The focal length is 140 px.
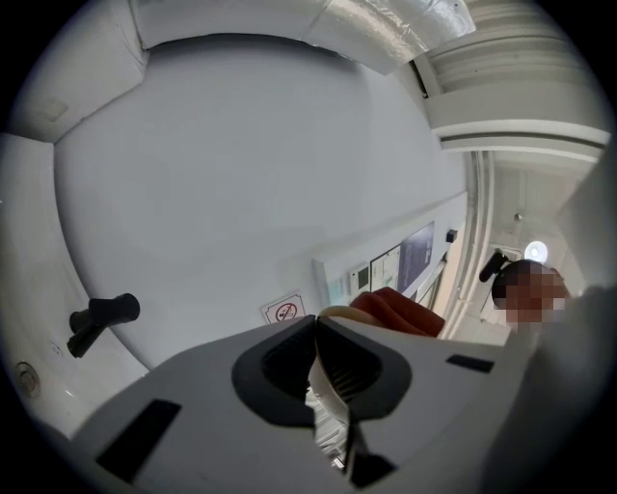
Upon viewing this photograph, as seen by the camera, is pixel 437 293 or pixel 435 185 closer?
pixel 435 185

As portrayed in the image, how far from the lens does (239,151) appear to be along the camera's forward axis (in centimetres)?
24.8

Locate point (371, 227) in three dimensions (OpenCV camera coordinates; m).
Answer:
(0.214, -0.064, 0.496)

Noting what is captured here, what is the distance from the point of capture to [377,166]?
455mm

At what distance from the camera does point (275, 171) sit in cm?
29.6

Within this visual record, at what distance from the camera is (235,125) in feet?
0.747

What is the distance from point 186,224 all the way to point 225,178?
4.56 inches

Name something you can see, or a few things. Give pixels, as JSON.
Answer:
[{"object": "bowl", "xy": [329, 391]}]

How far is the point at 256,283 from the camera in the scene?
0.327 m

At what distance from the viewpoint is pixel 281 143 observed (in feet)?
0.936

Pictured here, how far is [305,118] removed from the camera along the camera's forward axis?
294 mm

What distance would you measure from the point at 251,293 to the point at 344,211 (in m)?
0.338

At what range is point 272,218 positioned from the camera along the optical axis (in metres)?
0.318

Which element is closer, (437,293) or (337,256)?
(337,256)

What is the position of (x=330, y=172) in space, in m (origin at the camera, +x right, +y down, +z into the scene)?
(0.050, -0.197, 0.366)

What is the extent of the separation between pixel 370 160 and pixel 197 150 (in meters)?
0.488

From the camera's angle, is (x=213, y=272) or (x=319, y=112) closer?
(x=213, y=272)

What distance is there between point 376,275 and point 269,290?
0.373m
